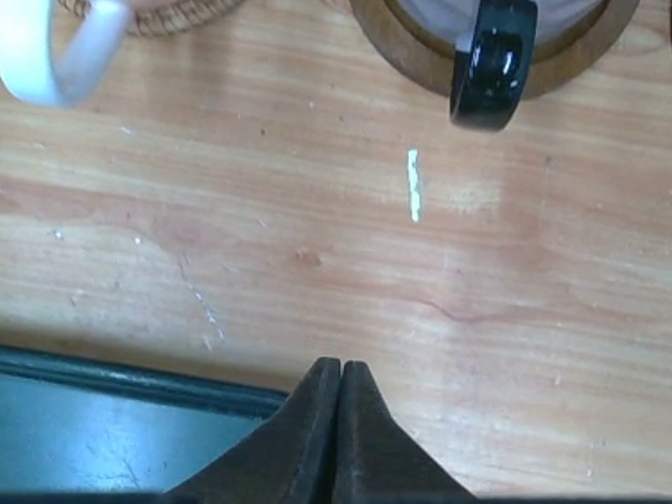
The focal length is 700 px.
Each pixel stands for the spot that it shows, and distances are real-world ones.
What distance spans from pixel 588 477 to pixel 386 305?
0.10 m

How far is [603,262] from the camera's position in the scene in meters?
0.26

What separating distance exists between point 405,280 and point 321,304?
3.2cm

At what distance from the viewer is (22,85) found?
18.4 centimetres

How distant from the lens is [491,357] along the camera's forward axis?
0.844 feet

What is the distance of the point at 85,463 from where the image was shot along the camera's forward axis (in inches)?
10.27

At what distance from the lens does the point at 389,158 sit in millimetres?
259

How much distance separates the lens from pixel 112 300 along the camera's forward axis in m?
0.26

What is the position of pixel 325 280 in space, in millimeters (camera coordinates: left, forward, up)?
(4, 260, -11)

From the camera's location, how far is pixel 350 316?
0.26 metres

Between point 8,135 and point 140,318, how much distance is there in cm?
8.3

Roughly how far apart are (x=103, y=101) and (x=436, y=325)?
0.15m

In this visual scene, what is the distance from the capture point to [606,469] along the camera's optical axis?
0.837ft

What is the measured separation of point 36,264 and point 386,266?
130 millimetres

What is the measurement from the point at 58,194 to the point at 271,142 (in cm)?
8.1

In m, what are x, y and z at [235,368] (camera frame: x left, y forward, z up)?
(0.037, 0.261, -0.044)

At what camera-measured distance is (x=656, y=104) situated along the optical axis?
0.839 feet

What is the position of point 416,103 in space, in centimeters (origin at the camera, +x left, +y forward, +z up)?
(-3.0, 25.9, 5.5)
